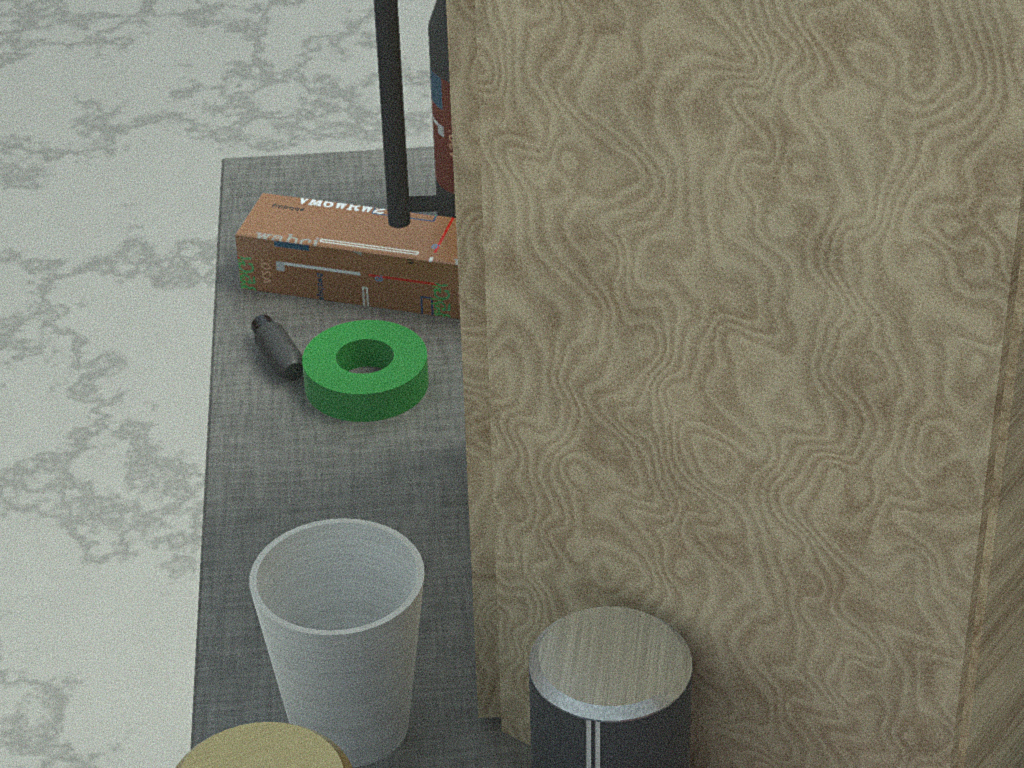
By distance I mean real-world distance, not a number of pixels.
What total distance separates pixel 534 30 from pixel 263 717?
0.396m

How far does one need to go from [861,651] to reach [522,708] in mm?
208

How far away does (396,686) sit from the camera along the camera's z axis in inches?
41.59

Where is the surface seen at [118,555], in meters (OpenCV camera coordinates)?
(-0.407, 0.177, 2.459)

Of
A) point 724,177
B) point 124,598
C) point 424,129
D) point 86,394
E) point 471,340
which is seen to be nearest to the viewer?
point 724,177

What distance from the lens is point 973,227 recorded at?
0.784m

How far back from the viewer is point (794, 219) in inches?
32.65

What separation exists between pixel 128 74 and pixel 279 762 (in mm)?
2436

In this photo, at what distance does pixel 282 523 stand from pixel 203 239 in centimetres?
174.8

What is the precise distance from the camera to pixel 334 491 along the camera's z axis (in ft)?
4.058

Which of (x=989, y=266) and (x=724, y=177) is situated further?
(x=724, y=177)

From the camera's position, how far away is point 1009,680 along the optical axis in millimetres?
937

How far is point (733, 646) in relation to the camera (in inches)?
38.02

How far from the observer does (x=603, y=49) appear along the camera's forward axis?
2.766 ft

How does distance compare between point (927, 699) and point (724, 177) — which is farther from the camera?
point (927, 699)

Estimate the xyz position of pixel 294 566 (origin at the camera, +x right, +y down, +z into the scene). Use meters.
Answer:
(-0.098, 0.082, 1.076)

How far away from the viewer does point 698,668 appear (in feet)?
3.236
